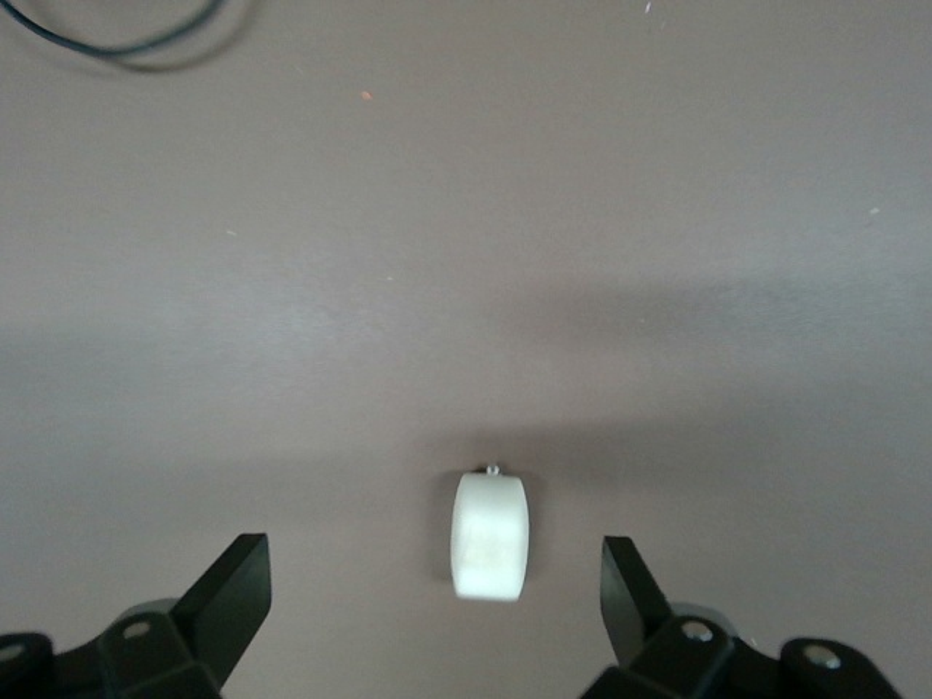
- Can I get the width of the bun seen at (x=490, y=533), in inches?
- 1.5 inches
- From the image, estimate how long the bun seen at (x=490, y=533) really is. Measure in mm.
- 69 millimeters
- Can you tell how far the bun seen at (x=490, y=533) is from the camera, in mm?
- 272 millimeters
